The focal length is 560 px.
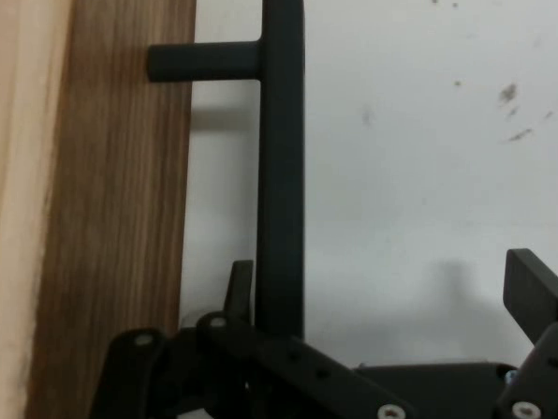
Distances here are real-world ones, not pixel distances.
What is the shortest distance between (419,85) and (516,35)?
0.048 m

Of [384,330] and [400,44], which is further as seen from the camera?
[400,44]

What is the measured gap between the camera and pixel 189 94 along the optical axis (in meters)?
0.261

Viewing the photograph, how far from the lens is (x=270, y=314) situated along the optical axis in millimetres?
163

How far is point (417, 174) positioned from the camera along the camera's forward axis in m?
0.240

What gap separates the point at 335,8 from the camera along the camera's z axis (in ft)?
0.877

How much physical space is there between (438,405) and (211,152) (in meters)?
0.173

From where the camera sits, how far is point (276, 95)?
18.4 centimetres

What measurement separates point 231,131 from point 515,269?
136 millimetres

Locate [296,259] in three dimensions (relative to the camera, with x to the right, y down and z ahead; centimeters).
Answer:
(0.5, 1.5, 16.9)

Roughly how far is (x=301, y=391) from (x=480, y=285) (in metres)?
0.142

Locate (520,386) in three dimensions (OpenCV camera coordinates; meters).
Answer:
(0.042, 0.031, 0.100)

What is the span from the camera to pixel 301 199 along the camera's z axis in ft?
0.573

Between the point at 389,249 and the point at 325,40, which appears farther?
the point at 325,40

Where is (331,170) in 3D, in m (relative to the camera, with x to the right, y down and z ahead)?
(0.023, -0.017, 0.245)

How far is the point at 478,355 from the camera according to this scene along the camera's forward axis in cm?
21.6

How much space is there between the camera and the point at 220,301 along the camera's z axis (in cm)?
23.6

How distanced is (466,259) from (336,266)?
0.170 ft

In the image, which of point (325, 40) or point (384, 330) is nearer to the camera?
point (384, 330)

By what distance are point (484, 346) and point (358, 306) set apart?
49 mm

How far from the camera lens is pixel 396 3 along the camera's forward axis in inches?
10.37
